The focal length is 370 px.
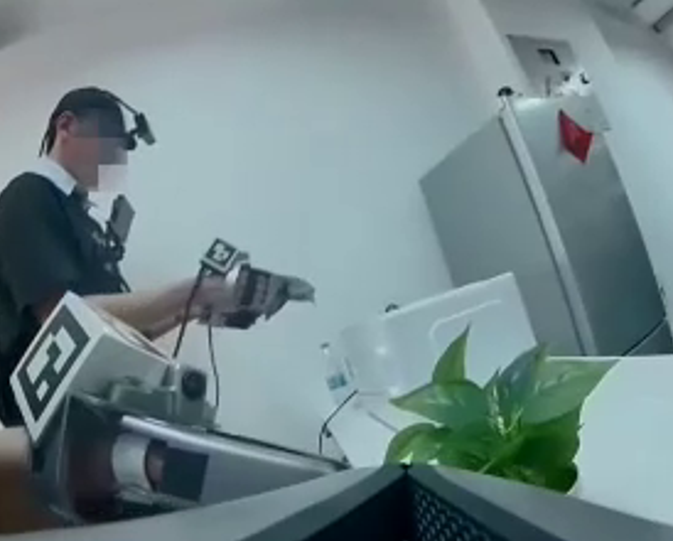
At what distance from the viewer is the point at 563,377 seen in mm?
241

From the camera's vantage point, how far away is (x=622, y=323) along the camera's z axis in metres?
0.891

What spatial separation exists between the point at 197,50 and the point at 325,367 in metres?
1.469

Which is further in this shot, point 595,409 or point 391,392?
point 391,392

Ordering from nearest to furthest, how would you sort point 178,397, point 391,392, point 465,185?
1. point 178,397
2. point 391,392
3. point 465,185

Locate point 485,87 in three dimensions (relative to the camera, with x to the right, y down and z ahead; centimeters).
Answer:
(73.2, -95.9, 171.2)

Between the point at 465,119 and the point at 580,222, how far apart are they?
3.042 feet

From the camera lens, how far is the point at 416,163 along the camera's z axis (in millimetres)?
1545

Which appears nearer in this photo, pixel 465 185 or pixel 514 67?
pixel 465 185

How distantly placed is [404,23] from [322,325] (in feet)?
5.216

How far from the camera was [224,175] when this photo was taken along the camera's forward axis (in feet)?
4.691

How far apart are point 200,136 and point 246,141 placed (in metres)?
0.188

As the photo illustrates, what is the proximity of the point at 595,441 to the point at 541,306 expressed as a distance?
0.656 metres

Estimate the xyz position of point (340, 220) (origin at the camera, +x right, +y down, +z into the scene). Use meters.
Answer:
(0.011, -0.195, 1.445)

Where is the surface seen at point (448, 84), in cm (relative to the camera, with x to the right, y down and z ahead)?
(52.1, -92.4, 167.7)

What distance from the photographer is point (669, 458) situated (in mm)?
275

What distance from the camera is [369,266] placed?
1416mm

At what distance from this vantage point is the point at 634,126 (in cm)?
160.8

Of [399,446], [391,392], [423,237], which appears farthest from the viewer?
[423,237]

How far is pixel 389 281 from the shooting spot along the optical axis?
1.412 meters

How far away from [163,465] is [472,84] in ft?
6.597

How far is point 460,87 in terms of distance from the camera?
66.37 inches
